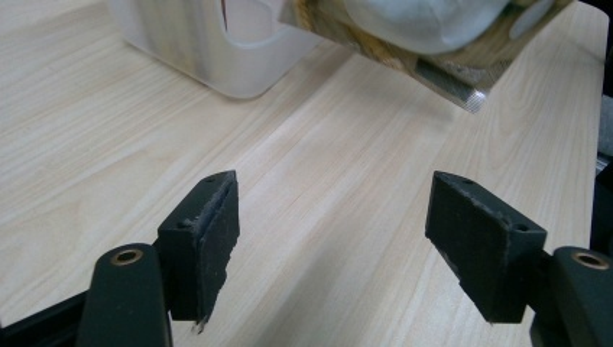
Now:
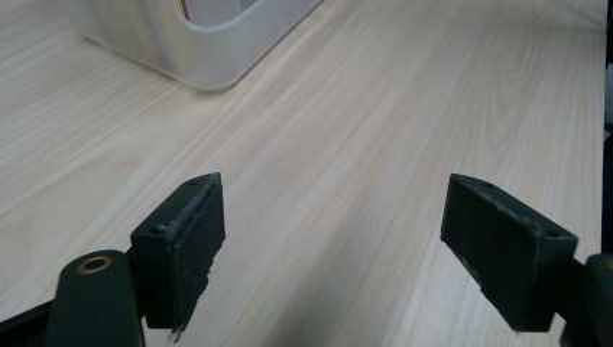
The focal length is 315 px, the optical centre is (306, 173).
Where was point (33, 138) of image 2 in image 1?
[81, 131]
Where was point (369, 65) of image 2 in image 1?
[383, 85]
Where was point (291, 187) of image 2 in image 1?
[309, 190]
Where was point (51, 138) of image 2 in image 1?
[96, 132]
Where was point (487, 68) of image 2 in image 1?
[492, 95]
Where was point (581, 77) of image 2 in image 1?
[578, 109]
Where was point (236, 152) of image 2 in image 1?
[261, 156]
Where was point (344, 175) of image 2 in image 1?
[357, 183]
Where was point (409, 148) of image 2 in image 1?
[417, 162]
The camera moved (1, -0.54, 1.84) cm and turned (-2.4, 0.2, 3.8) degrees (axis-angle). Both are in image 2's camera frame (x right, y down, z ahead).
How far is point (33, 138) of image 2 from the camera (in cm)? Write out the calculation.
In image 1: (81, 131)
Lens distortion: small
With the camera's turn undone = (81, 131) rotated by (2.4, -0.2, -3.8) degrees = (75, 133)
Disparity in x = 75 - 33 = 42 px
Pixels from centre = 75 - 306 = -231 px
Depth = (focal length * move right - pixels from centre * move ahead) / disparity = (315 * 1 - (-231) * 1.84) / 42 = (315 - (-425.04)) / 42 = 740.04 / 42 = 17.6 cm
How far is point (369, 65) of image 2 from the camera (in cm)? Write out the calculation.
In image 1: (383, 85)
Lens distortion: small
With the camera's turn undone = (383, 85) rotated by (2.4, -0.2, -3.8) degrees = (376, 66)
Disparity in x = 376 - 369 = 7 px, too small to triangulate
Depth by eye ~ 23.9 cm
